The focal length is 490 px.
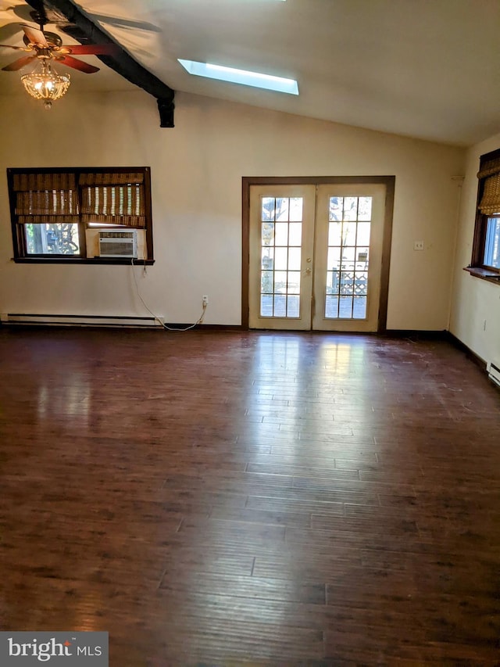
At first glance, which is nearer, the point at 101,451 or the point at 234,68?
the point at 101,451

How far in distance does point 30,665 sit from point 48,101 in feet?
12.1

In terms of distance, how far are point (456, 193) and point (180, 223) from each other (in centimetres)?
353

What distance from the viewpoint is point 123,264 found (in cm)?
666

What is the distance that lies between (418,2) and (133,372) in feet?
12.4

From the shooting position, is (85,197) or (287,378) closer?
(287,378)

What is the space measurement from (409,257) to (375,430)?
339 centimetres

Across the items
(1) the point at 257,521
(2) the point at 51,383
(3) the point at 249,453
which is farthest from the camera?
(2) the point at 51,383

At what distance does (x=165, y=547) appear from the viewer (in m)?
2.26

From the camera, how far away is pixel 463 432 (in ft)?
11.5

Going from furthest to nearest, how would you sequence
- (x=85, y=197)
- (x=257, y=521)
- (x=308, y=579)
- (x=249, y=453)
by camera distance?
(x=85, y=197) > (x=249, y=453) > (x=257, y=521) > (x=308, y=579)

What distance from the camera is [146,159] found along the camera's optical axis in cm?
638

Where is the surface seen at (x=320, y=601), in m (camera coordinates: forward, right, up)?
(1.94, 0.28, -1.07)

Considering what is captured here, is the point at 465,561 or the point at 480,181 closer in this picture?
the point at 465,561

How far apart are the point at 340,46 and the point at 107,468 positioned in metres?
3.26

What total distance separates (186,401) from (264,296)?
2.81 m

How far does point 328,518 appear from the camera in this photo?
8.14ft

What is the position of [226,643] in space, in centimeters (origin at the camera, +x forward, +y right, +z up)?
(175, -8, -112)

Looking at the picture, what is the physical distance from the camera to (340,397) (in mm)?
4191

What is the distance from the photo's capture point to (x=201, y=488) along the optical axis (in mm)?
2758

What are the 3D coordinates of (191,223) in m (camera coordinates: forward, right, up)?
(6.48, -0.78, 1.47)

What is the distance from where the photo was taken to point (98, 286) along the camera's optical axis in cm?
679

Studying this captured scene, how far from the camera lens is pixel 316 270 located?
6.41 meters
